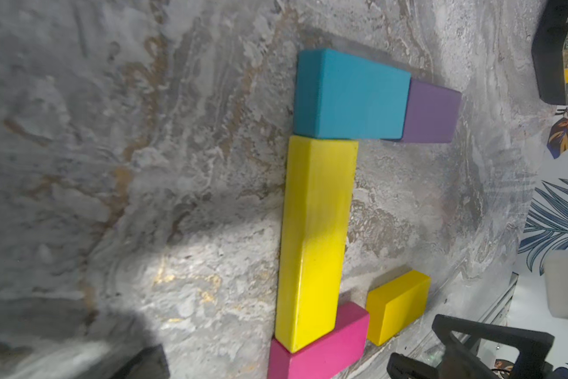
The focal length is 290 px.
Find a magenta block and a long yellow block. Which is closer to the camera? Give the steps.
Magenta block: pixel (302, 370), depth ≈ 13.8 cm
Long yellow block: pixel (319, 160), depth ≈ 11.2 cm
Compare the depths: 11.2 < 13.8
Answer: long yellow block
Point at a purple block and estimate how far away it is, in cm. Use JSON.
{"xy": [432, 113], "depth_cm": 16.0}
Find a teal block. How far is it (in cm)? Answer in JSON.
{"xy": [351, 91], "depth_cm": 11.4}
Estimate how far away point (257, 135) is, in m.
0.108
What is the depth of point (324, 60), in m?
0.102
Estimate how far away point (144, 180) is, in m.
0.087
